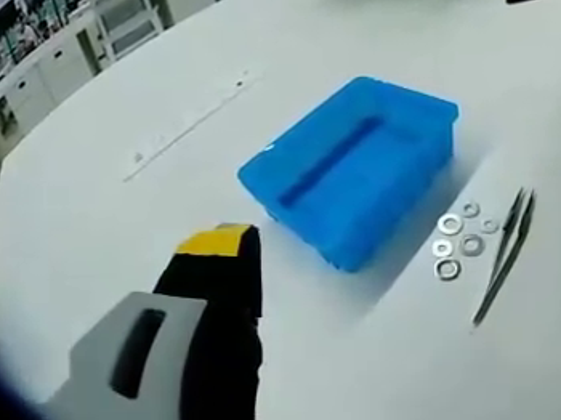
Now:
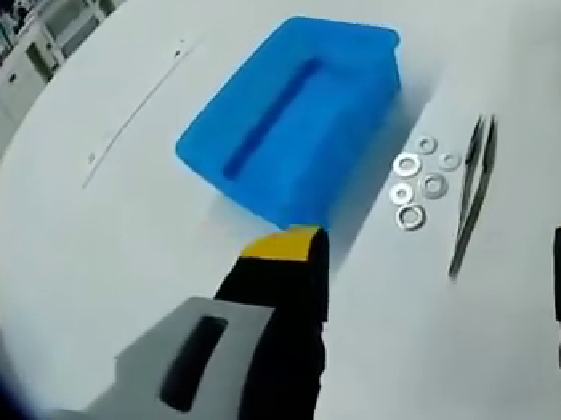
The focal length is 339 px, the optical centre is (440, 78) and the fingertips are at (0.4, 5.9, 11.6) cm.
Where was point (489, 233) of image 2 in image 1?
[517, 289]
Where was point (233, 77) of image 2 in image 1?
[300, 122]
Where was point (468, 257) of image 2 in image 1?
[494, 308]
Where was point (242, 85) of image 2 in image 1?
[309, 130]
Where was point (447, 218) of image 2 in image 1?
[480, 274]
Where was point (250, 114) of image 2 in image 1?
[311, 156]
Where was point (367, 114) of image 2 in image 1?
[421, 175]
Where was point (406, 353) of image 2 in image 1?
[424, 386]
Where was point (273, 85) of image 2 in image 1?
[335, 135]
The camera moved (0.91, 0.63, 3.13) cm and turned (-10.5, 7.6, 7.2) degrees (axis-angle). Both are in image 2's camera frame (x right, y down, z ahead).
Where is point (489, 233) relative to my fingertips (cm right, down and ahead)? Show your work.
Same point in image 1: (517, 289)
Lens distortion: too large to triangulate
Depth ≈ 19.2 cm
Right of the camera ≈ 3.0 cm
Down from the camera ≈ 9.5 cm
From the fingertips = (right, down, depth) − fingertips = (3.0, 9.5, 19.2) − (0.4, 5.9, 11.6) = (2.6, 3.6, 7.6) cm
Between the fingers? no
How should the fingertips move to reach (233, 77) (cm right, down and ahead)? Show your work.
Same point in image 1: (300, 122)
Lens distortion: too large to triangulate
Depth ≈ 23.9 cm
Right of the camera ≈ -16.9 cm
Down from the camera ≈ -0.1 cm
From the fingertips = (right, down, depth) − fingertips = (-16.9, -0.1, 23.9) − (0.4, 5.9, 11.6) = (-17.3, -6.0, 12.3) cm
Between the fingers? no
